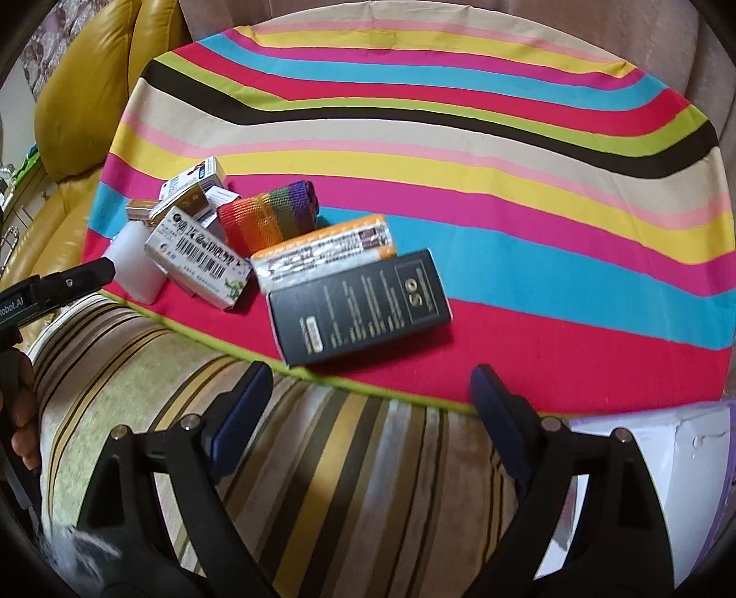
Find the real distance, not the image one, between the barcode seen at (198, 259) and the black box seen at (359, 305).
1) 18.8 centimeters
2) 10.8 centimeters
2)
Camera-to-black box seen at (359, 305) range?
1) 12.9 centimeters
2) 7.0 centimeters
1)
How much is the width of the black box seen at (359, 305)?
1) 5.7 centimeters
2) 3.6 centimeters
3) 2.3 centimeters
2)
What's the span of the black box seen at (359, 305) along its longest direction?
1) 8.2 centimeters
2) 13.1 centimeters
1)
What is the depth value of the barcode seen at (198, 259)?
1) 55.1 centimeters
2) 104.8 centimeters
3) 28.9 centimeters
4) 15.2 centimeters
4)
